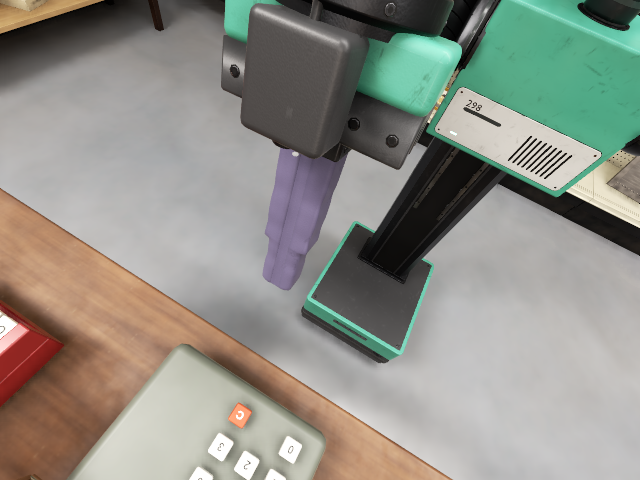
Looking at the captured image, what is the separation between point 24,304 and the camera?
1.263 ft

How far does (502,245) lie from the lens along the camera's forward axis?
176.1 centimetres

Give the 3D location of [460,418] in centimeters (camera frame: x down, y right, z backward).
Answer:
(71.8, 56.5, -122.6)

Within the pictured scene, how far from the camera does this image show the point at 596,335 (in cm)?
155.6

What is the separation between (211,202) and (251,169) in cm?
31.1

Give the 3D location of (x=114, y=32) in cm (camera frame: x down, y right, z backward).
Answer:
(-145.2, -143.8, -213.2)

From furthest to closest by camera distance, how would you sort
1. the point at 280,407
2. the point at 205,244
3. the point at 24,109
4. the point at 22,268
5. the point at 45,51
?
the point at 45,51
the point at 24,109
the point at 205,244
the point at 22,268
the point at 280,407

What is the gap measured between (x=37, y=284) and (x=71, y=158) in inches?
59.09

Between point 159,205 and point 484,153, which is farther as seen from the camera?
point 159,205

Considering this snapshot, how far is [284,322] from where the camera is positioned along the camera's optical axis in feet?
4.254

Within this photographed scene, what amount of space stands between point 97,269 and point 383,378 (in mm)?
1136

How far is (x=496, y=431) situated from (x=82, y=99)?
2.655m

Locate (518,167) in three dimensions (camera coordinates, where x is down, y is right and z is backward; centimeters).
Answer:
(-12.1, 33.2, -50.9)

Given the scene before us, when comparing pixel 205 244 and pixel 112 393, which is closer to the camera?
pixel 112 393

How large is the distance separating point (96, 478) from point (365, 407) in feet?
3.541

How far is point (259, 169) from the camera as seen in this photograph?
172.0 centimetres

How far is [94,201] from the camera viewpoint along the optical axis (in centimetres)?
142.7

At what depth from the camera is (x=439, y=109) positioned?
506 millimetres

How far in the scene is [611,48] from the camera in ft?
1.185

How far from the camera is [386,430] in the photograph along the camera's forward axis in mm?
1155

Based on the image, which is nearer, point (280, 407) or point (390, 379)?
point (280, 407)

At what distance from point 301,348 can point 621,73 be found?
3.878 feet

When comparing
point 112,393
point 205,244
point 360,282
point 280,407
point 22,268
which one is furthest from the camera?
point 205,244
